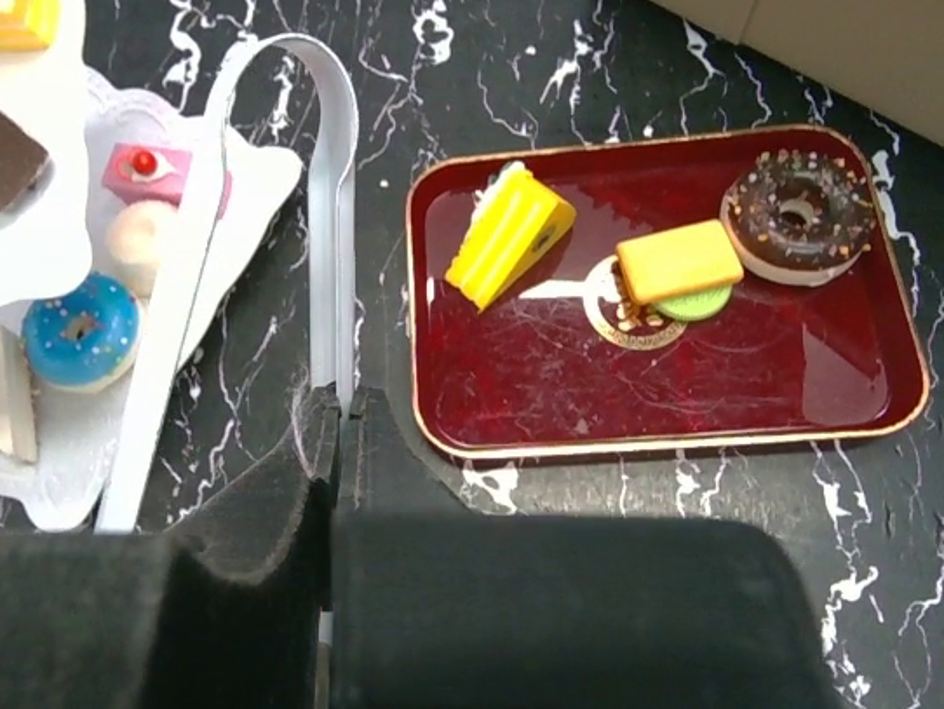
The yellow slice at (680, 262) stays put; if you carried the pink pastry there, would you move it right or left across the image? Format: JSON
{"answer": "right"}
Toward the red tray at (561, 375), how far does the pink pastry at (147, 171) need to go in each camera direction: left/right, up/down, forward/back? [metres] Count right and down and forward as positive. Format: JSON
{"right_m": 0.23, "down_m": 0.11, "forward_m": -0.04}
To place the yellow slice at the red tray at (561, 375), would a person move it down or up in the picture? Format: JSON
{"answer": "down"}
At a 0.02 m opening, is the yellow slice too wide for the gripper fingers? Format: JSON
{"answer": true}
